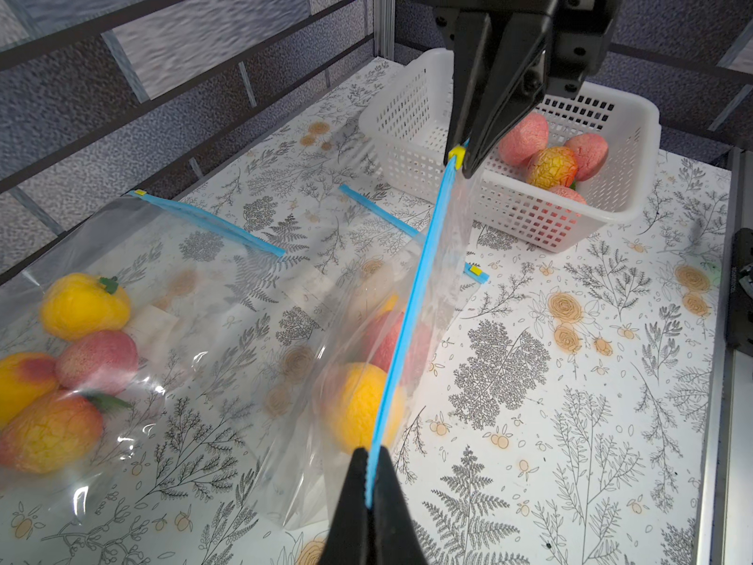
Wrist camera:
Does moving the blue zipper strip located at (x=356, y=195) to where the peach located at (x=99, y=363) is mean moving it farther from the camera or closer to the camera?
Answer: closer
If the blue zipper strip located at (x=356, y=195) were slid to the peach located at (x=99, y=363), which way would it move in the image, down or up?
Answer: down
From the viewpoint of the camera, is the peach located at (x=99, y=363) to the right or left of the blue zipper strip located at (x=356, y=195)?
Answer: left
